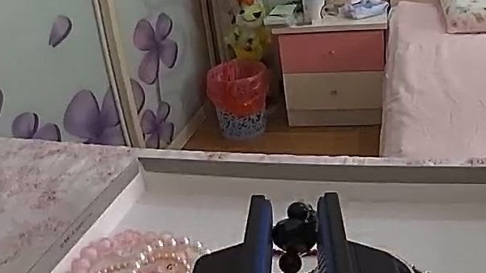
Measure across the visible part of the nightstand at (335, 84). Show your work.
Real span ≈ 46.4 cm
Edge pixels: (329, 17), (339, 125)
Span in the image = √((339 - 329)² + (125 - 17)²) = 108 px
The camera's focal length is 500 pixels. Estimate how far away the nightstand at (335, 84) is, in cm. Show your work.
Depth = focal length · real span / span in the image = 500 · 46.4 / 108 = 214.8 cm
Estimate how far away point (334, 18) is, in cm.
204.8
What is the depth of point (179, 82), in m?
2.137
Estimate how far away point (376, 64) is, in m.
2.002
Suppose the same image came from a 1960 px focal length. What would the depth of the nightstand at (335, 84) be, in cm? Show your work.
Depth = focal length · real span / span in the image = 1960 · 46.4 / 108 = 842.1 cm
